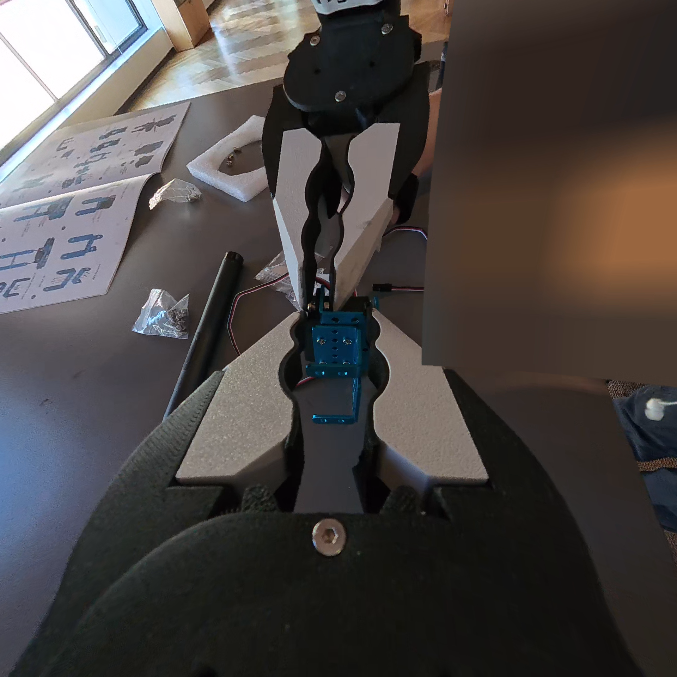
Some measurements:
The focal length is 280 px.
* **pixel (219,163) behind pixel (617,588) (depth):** 23.8 cm
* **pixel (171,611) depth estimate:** 4.2 cm
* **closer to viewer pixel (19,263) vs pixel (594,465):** pixel (594,465)
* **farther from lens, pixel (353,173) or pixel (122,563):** pixel (353,173)
